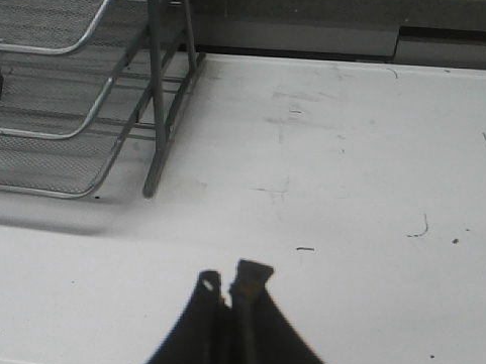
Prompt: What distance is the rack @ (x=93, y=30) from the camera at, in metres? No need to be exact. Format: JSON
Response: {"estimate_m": 0.36}

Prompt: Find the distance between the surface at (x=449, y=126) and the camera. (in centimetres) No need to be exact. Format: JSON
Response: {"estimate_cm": 57}

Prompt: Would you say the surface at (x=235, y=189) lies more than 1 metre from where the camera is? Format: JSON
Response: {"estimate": false}

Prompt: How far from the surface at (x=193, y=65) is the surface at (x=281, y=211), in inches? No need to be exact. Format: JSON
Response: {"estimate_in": 10}

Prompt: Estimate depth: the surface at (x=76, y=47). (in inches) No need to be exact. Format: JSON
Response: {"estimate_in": 14}

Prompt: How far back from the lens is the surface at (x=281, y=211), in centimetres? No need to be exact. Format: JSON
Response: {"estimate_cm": 46}

